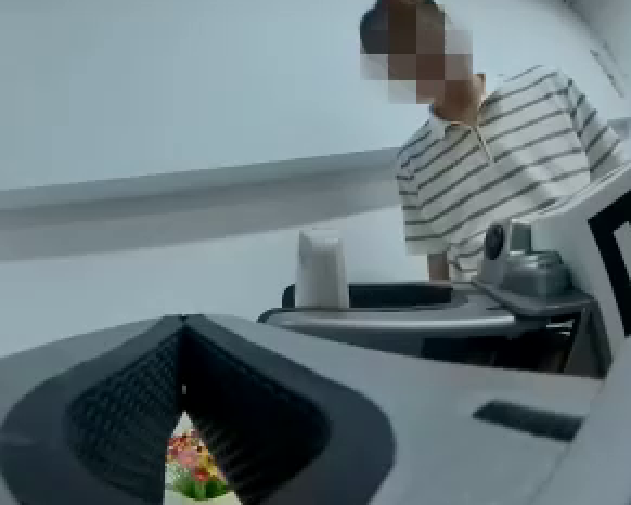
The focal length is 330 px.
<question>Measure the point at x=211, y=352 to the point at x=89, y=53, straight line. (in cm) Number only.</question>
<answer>102.4</answer>
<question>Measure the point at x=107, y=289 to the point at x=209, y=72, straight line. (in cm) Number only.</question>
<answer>69.8</answer>
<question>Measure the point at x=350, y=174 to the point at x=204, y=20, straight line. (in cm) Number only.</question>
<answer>74.1</answer>
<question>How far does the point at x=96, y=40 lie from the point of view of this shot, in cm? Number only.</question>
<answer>68.7</answer>
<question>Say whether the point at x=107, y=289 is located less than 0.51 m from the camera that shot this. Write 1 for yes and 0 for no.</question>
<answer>0</answer>
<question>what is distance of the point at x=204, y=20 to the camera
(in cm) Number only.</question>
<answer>88.0</answer>
